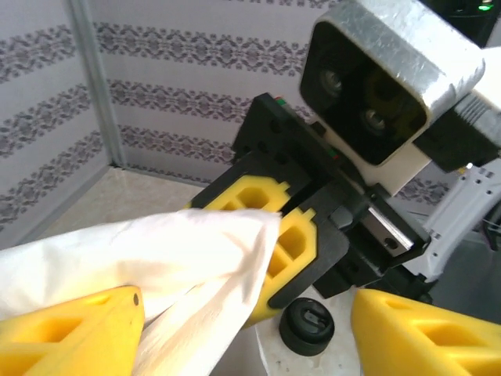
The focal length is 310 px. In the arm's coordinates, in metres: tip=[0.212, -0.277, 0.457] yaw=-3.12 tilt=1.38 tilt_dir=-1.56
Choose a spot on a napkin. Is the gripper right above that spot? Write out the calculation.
Napkin: pixel (156, 258)
Going straight down, the gripper lands at: (247, 305)
Gap right in the picture ≈ -0.028 m
Gap up in the picture ≈ 0.007 m
Picture right, in the arm's axes = (cos(yaw), sin(yaw)) = (cos(-3.12), sin(-3.12)) = (-1.000, -0.022)
Picture up, in the arm's axes = (-sin(yaw), cos(yaw)) = (0.022, -1.000)
Move = gap right × picture right + gap up × picture up = -0.028 × (-1.000, -0.022) + 0.007 × (0.022, -1.000) = (0.028, -0.006) m
Goal = tip + move = (0.212, -0.277) + (0.028, -0.006) = (0.240, -0.283) m
Distance to move = √(0.028² + (-0.006)²) = 0.029 m
Lined up (within 0.02 m)? 0.029 ≥ 0.02, so no
